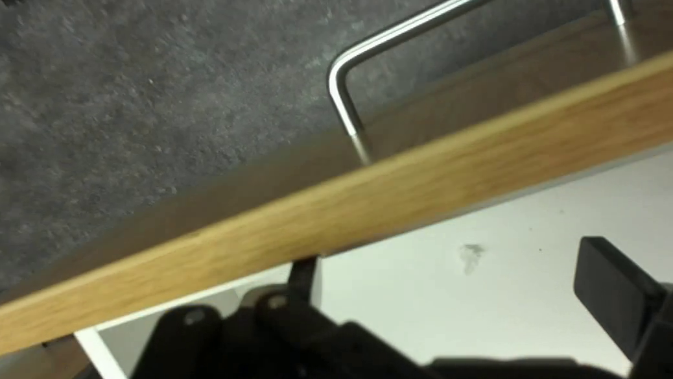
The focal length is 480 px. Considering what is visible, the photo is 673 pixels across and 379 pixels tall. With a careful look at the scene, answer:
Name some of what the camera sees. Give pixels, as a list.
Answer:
- shiny metal bar handle (417, 23)

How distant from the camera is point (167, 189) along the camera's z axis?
3.743 feet

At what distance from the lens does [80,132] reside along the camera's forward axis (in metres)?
1.149

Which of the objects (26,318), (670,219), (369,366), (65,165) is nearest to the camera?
(369,366)

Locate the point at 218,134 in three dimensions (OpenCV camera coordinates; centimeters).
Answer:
(-26.1, -12.1, 106.1)

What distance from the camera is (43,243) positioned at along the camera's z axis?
130.2 centimetres

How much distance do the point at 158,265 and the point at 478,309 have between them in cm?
17.2

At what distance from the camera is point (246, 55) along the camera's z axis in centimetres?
98.5

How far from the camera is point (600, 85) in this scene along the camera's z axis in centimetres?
10.4

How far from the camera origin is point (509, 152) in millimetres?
113

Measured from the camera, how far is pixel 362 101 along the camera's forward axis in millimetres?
979

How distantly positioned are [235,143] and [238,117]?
60 mm

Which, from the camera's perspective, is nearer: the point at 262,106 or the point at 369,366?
the point at 369,366

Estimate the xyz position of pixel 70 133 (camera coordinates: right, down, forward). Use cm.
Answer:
(-63.2, -13.3, 115.7)

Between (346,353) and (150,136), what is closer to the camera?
(346,353)

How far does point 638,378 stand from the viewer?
0.079 meters

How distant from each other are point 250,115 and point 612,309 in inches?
37.46
